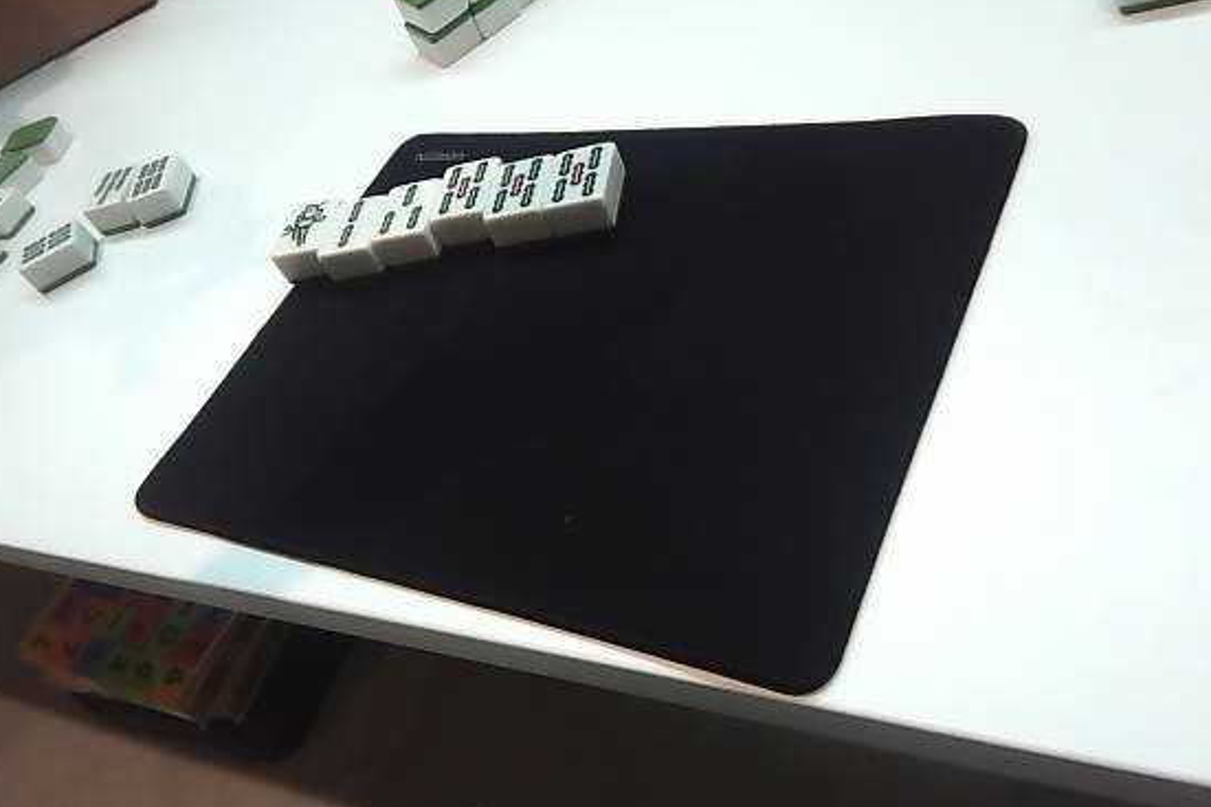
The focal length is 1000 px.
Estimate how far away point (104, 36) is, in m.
0.945
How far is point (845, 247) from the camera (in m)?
0.424
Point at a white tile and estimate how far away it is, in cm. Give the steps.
Location: (585, 183)
Edge pixels: (583, 148), (583, 231)
Size in pixels = 231 - 148 = 83 px
Real size: about 4.3 cm
Distance from the camera = focal length * real size / size in pixels = 1000 * 4.3 / 83 = 51.8 cm
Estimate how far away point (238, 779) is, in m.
1.384
